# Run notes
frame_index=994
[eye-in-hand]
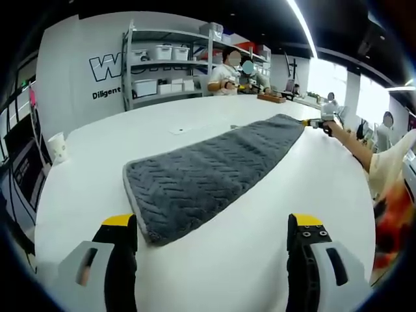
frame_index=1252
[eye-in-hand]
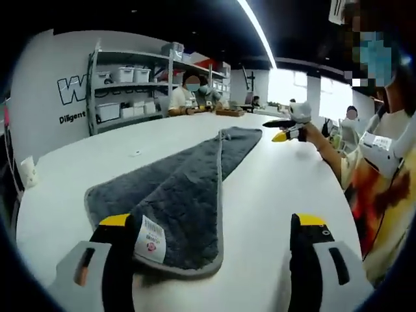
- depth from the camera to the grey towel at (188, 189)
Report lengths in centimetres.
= 22.3
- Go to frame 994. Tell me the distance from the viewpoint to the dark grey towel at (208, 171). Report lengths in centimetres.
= 22.6
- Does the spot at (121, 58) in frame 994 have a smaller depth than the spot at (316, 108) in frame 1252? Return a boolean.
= true
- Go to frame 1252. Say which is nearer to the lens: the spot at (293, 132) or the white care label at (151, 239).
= white care label at (151, 239)
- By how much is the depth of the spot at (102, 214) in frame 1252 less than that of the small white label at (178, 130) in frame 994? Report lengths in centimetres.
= 27.6
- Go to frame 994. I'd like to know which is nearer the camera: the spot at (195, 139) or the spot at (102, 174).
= spot at (102, 174)
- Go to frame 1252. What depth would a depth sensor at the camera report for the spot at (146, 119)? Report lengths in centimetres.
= 268.0
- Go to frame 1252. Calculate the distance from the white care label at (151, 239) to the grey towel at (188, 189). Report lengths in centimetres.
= 12.0
